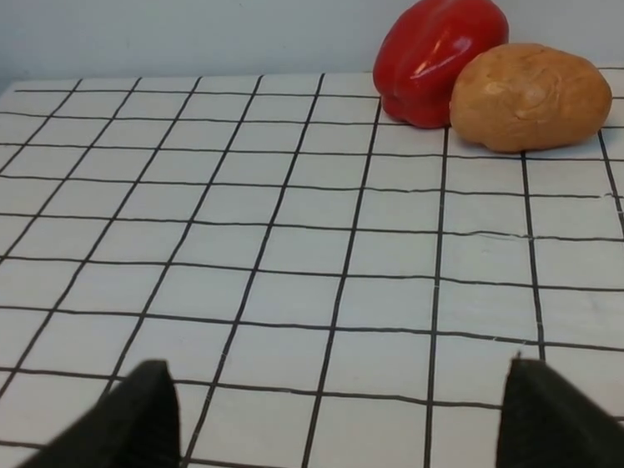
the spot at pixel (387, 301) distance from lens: 36 cm
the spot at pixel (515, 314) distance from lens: 35 cm
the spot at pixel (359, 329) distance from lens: 35 cm
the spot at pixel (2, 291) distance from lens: 39 cm
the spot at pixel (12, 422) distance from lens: 32 cm
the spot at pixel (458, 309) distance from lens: 35 cm
